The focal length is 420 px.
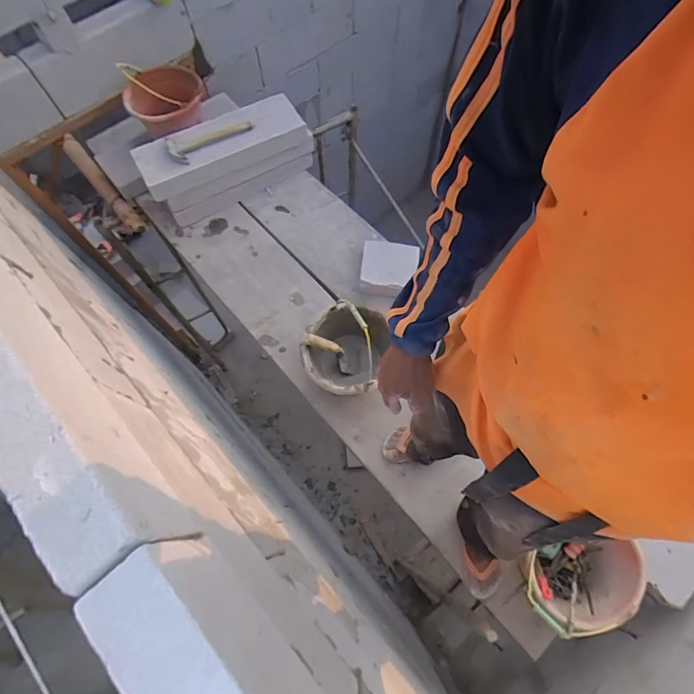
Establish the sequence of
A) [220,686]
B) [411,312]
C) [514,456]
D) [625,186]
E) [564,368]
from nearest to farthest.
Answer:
[625,186] < [564,368] < [220,686] < [514,456] < [411,312]

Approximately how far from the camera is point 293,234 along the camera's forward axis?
172.1cm

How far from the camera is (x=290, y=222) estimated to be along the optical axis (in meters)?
1.751

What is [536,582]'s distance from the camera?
3.358ft

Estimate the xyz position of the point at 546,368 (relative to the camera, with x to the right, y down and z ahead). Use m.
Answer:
(0.157, 0.017, 0.329)

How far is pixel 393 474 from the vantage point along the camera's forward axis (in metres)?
1.365

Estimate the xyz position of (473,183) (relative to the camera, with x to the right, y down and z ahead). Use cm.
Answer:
(12.1, -15.7, 40.1)

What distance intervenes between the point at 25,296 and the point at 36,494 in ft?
1.419

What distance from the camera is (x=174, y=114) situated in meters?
1.606

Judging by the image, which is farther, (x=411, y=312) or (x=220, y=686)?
(x=411, y=312)

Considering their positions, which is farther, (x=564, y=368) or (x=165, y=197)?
(x=165, y=197)

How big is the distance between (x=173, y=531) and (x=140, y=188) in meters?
1.724

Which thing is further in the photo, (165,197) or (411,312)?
(165,197)

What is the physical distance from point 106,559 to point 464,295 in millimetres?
459

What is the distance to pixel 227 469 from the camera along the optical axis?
42.70 inches

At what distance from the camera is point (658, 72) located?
0.156 meters

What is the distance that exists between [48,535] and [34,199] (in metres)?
1.884

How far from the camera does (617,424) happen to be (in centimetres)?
25.5

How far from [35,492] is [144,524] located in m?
0.106

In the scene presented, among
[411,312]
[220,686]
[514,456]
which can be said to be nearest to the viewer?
[220,686]

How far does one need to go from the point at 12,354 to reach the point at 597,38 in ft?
1.875

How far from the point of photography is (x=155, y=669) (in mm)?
349

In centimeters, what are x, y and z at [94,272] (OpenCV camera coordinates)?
(-124.8, -36.6, 206.5)
